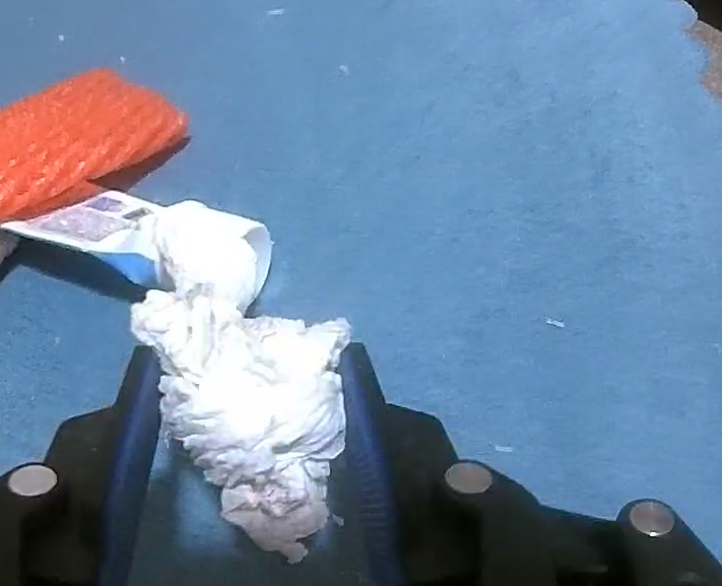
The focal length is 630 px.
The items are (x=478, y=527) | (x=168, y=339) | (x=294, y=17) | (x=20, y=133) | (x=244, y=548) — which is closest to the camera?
(x=478, y=527)

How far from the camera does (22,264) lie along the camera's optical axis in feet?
0.656

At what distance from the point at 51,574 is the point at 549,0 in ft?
0.938

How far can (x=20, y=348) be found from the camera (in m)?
0.180

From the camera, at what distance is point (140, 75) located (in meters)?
0.258

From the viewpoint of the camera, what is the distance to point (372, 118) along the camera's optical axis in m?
0.224

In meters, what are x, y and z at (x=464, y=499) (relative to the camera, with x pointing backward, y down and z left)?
(-0.079, 0.027, -0.014)

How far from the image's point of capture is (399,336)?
0.568 ft

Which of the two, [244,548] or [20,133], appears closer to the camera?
[244,548]

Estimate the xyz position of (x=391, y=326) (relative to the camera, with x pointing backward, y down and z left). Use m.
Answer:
(-0.175, 0.009, -0.009)

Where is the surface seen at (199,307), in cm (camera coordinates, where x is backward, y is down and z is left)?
(-12.2, 0.3, 3.2)

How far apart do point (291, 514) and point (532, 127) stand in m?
0.158

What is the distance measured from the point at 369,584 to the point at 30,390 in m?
0.115

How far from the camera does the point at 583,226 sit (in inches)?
7.39

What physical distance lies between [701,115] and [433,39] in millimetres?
118

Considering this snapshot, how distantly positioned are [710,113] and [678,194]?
5.1 cm

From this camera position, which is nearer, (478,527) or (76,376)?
(478,527)

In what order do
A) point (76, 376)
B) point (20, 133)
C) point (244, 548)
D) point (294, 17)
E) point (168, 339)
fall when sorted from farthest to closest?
point (294, 17) > point (20, 133) > point (76, 376) > point (244, 548) > point (168, 339)

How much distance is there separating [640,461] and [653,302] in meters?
0.048

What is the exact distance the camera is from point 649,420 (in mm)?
150

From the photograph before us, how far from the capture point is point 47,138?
0.198m

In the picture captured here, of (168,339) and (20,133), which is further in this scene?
(20,133)

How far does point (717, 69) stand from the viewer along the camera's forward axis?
0.951m
